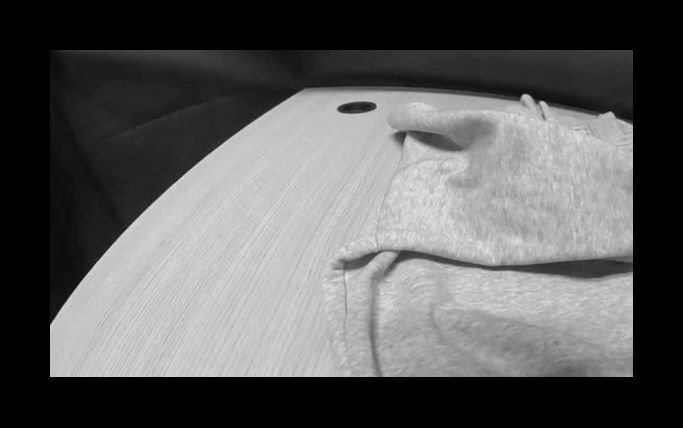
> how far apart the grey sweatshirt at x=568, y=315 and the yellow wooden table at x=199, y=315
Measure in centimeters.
about 22.8 cm
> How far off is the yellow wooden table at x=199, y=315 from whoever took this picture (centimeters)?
about 21.3 cm
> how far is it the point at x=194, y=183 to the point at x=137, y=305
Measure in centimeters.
about 17.8 cm
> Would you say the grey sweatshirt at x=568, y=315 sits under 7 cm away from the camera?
no
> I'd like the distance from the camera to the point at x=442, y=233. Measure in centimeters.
about 21.5 cm
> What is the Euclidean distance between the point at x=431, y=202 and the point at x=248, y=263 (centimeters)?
about 13.7 cm
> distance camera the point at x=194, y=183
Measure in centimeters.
about 36.8 cm
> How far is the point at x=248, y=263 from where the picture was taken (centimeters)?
about 24.7 cm
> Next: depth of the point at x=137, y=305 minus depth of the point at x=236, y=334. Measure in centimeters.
about 3.3 cm
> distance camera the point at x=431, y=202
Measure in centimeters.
about 23.5 cm
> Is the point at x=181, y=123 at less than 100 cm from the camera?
yes
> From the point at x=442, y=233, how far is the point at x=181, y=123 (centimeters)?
about 56.4 cm
